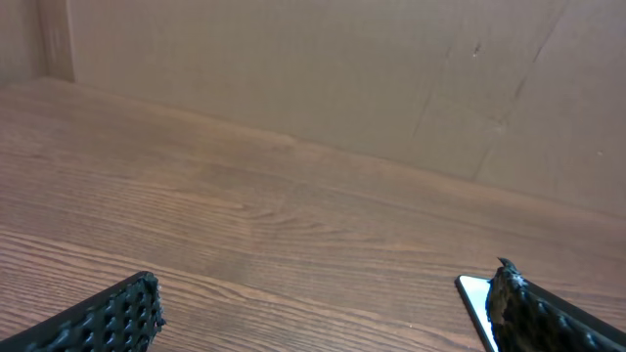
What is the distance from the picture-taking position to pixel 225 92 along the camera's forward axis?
0.602 meters

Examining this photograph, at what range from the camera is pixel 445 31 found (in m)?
0.523

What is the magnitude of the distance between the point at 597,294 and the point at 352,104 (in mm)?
450

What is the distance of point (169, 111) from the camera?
597mm

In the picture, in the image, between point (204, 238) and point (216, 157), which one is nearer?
point (204, 238)

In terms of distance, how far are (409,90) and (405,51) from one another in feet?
0.222

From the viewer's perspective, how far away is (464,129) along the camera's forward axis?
59.2 centimetres

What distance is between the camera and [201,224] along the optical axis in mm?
357

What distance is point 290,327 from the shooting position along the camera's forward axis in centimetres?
27.3

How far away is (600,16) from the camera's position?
0.494 meters

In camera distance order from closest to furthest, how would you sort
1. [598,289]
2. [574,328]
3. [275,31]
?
[574,328] < [598,289] < [275,31]

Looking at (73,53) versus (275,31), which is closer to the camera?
(275,31)

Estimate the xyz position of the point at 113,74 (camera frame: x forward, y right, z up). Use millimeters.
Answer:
(606, -385, 197)

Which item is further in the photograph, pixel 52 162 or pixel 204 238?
pixel 52 162

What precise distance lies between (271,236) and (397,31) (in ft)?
1.309

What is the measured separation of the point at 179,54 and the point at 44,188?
1.093 feet

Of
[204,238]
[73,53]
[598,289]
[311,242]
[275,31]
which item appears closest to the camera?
[204,238]

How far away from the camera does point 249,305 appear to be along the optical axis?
28.3 centimetres

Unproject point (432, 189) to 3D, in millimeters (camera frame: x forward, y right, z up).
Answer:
(564, 211, -22)

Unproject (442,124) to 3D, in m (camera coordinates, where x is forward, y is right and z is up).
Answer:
(0.591, 0.240, 0.097)

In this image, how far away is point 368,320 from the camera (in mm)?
297

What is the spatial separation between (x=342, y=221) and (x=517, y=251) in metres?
0.261

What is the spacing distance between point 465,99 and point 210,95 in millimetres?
471
